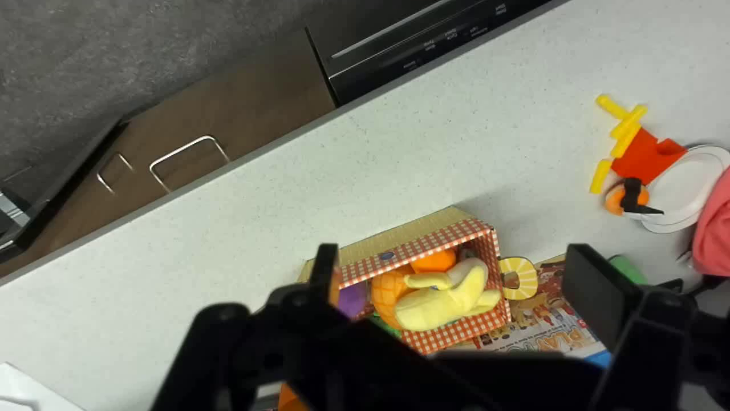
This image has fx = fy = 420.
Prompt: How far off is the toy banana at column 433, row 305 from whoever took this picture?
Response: Around 48.9cm

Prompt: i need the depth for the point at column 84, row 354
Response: Around 60.8cm

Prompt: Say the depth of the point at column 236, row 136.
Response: Around 62.1cm

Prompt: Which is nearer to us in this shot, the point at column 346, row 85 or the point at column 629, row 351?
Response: The point at column 629, row 351

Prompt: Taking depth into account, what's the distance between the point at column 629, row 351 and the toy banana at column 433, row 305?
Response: Around 41.1cm

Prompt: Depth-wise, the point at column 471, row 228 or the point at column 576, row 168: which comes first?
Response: The point at column 471, row 228

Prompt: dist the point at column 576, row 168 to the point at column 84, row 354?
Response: Around 75.7cm

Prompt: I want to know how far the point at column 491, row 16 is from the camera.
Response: Around 50.3cm

